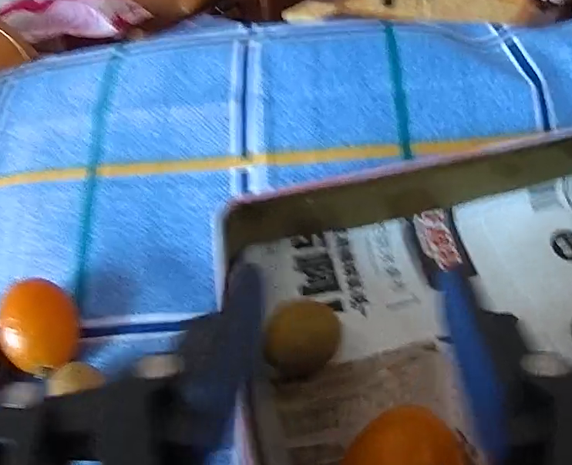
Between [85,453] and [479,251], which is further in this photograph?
[479,251]

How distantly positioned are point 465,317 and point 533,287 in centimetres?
10.7

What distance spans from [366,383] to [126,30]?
1310 mm

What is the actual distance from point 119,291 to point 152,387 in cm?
12.9

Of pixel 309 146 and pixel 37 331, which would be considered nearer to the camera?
pixel 37 331

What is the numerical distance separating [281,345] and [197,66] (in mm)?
155

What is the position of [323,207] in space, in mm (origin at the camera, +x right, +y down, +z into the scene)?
(15, -10, 184)

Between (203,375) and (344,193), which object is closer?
(203,375)

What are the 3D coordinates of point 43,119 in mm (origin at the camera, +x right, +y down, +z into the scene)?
(-138, -57, 235)

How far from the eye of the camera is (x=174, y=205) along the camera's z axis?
0.713ft

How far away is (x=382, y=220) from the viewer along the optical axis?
199mm

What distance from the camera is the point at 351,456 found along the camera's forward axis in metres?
0.121

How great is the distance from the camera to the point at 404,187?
0.187m

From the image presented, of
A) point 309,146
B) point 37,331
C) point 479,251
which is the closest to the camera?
point 37,331

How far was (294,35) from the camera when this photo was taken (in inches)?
9.41

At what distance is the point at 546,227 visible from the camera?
0.197 meters

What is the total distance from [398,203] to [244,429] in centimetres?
11.8

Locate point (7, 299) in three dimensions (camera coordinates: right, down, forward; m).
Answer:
(-0.114, 0.031, 0.168)

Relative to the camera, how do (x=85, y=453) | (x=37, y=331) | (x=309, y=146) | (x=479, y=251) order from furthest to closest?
(x=309, y=146)
(x=479, y=251)
(x=37, y=331)
(x=85, y=453)

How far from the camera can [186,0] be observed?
1.602 meters

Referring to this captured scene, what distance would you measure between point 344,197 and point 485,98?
0.102m

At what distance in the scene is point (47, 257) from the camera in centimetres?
20.7

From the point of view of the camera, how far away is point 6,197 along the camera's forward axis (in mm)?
219
